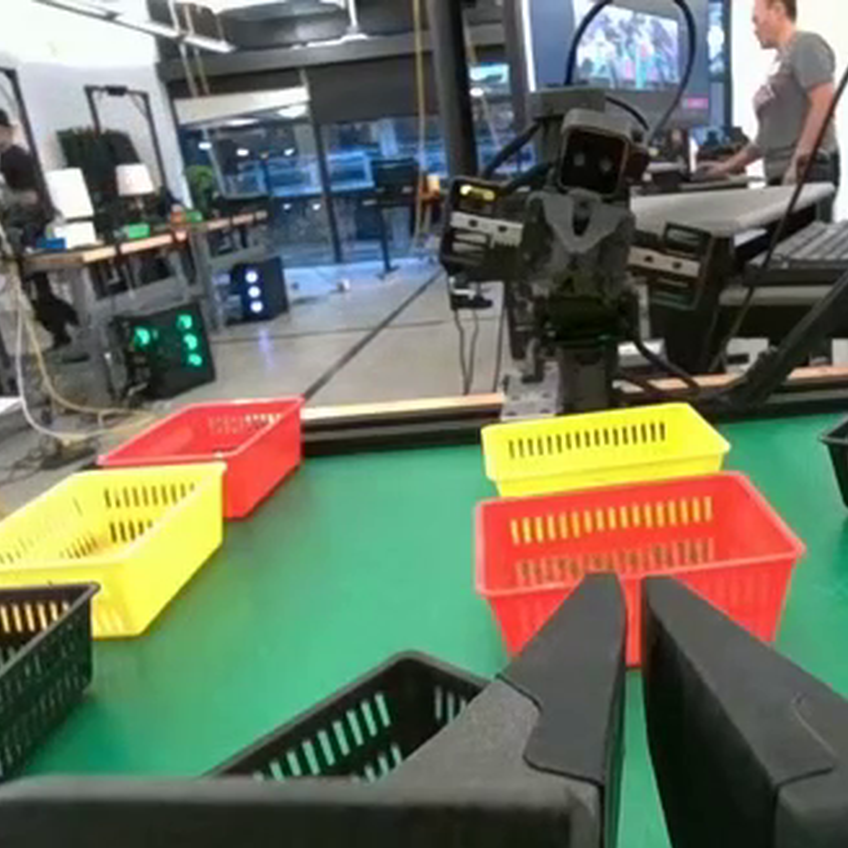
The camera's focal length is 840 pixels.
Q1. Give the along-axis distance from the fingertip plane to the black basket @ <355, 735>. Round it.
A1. 19 centimetres

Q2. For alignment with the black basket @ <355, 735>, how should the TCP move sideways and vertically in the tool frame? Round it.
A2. 9 centimetres to the left; 16 centimetres down

